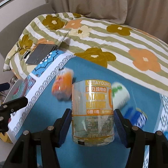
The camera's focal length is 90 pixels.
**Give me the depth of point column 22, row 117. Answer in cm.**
Depth: 25 cm.

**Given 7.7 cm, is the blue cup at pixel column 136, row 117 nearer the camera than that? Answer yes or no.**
No.

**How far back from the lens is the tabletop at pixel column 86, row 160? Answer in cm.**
Roughly 17 cm from the viewpoint.

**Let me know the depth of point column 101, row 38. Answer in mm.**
I'd say 720 mm.

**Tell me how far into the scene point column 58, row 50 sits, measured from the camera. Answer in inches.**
It's roughly 16 in from the lens.

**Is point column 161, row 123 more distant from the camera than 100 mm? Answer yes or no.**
Yes.

